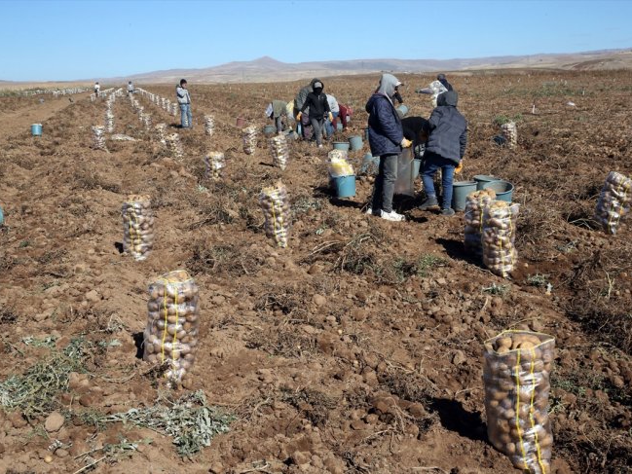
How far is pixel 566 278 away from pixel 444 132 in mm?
2305

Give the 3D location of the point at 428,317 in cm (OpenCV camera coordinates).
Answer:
(96, 69, 452)

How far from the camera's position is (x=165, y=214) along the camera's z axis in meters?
7.46

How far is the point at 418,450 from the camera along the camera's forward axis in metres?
2.97

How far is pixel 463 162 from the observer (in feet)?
33.1

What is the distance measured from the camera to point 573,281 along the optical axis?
4.95m

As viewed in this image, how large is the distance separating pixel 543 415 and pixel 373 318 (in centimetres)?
186

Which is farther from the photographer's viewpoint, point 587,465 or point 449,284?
point 449,284

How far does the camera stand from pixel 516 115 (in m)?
16.3

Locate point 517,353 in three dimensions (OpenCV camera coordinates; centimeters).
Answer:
(101, 58, 266)

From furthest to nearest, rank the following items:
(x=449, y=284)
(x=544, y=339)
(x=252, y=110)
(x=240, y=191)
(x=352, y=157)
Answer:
(x=252, y=110), (x=352, y=157), (x=240, y=191), (x=449, y=284), (x=544, y=339)

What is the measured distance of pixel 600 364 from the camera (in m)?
3.70

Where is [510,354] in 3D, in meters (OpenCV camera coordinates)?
(0.98, 0.59, 2.67)

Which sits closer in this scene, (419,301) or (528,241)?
(419,301)

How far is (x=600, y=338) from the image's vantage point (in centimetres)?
404

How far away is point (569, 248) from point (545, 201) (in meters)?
1.73

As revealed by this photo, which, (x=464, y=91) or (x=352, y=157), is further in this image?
(x=464, y=91)

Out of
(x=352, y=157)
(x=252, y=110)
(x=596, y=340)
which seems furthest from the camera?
(x=252, y=110)

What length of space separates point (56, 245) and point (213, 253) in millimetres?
2074

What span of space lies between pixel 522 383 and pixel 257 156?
31.7 ft

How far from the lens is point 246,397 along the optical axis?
3.42 meters

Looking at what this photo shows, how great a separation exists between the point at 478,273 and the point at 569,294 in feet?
2.72

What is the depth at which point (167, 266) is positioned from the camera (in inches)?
223
